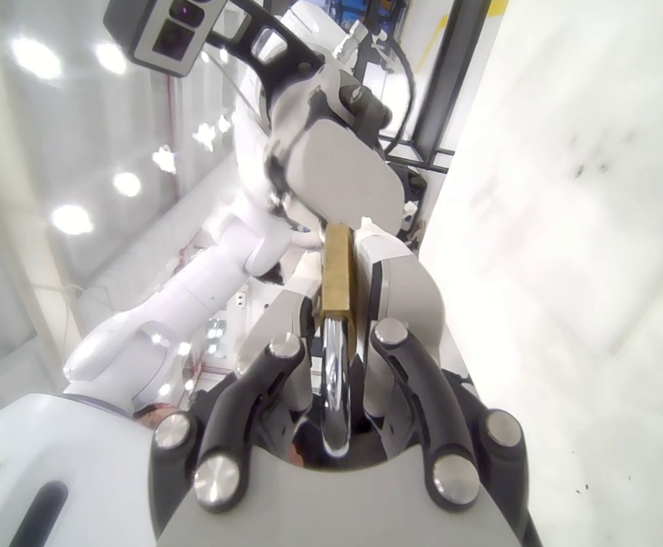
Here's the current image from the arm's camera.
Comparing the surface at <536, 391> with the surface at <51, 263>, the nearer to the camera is the surface at <536, 391>.
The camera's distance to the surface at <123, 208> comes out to 172.1 in.
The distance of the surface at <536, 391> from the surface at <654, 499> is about 4.4 in.
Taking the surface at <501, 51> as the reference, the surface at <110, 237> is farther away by 153.4 in.
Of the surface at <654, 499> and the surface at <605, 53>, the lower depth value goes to the surface at <654, 499>.
